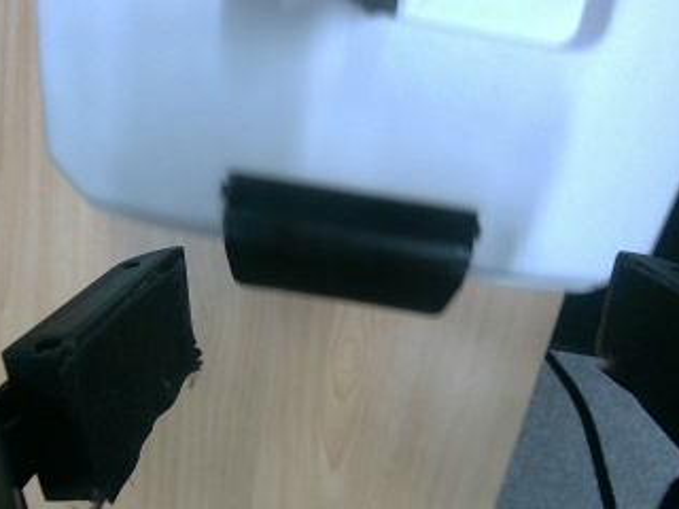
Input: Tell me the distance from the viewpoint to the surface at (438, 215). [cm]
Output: Approx. 12.2 centimeters.
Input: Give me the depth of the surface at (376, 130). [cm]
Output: Approx. 11.9 centimeters.
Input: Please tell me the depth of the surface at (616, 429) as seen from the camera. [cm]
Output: Approx. 105.6 centimeters.
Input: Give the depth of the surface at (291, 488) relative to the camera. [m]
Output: Approx. 0.344 meters.
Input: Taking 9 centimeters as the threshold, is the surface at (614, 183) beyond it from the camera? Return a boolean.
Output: True
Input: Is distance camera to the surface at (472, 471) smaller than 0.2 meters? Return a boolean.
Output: False
